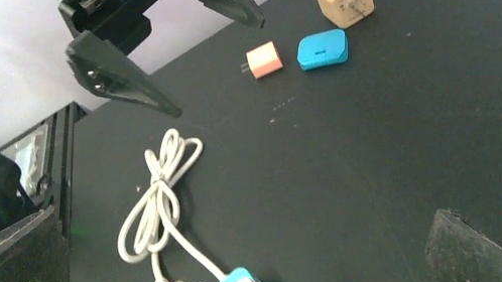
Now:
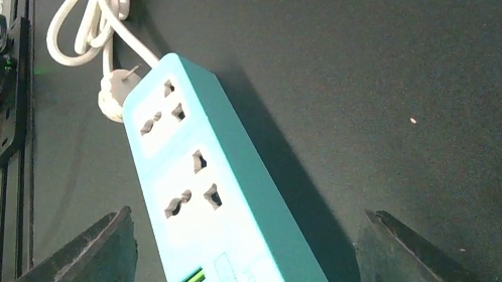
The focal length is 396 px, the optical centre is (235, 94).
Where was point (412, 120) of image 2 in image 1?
out of view
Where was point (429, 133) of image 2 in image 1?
out of view
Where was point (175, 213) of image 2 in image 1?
out of view
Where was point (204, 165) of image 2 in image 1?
out of view
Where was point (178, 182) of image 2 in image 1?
out of view
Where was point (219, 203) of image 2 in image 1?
out of view
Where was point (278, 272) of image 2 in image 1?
out of view
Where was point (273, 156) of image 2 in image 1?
out of view
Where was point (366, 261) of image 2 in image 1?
on the gripper
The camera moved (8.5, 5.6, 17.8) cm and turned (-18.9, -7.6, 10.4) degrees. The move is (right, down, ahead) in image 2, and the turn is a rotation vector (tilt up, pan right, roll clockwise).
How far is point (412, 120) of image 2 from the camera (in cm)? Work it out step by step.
In image 1: out of view, so can't triangulate
Depth ≈ 14.7 cm
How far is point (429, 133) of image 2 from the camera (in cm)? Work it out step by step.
In image 1: out of view, so can't triangulate
Depth ≈ 14.2 cm
